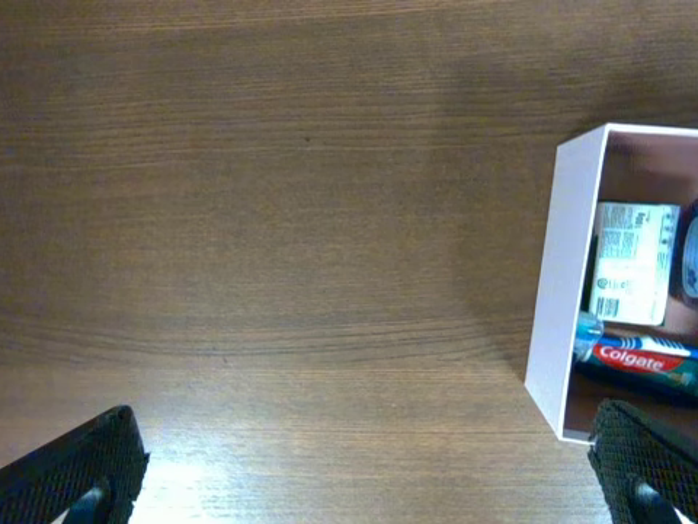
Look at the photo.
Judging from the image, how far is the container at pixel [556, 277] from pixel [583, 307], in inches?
It comes to 1.8 in.
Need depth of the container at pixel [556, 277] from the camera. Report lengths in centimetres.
Somewhere near 31.7 cm.
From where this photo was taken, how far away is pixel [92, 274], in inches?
16.5 in, roughly.
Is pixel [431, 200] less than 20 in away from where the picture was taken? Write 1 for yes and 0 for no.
1
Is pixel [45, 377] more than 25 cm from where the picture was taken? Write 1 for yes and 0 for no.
1
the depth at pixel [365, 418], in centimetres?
Pixel [365, 418] sits about 39.4 cm away.
